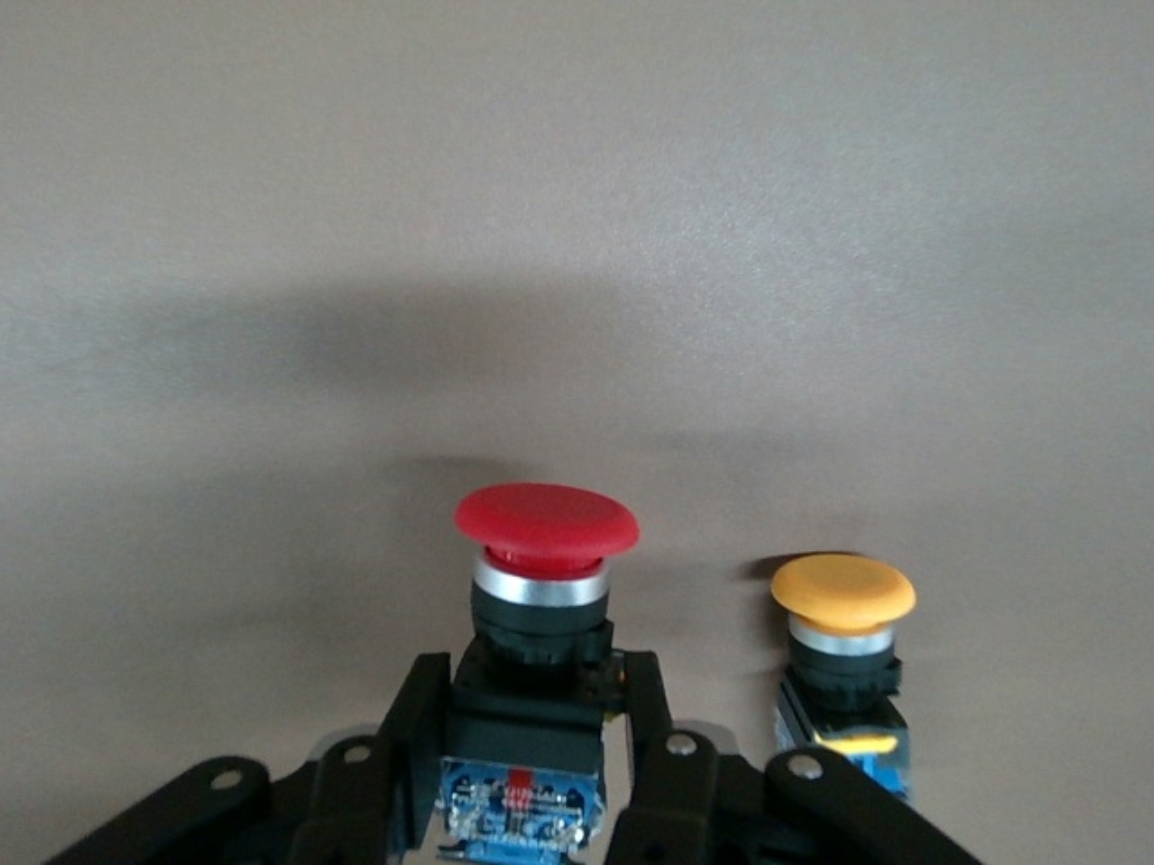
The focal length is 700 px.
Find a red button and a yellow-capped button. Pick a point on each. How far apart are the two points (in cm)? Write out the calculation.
Red button: at (538, 530), depth ≈ 13.5 cm
Yellow-capped button: at (848, 595), depth ≈ 19.2 cm
Difference in the image plane ≈ 8.6 cm
Depth difference = 19.2 − 13.5 = 5.7 cm
Distance = √(difference in the image plane² + depth difference²) = √(8.6² + 5.7²) = 10.3 cm
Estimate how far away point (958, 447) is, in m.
0.211
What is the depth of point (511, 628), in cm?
13.8
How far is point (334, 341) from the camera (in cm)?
20.4
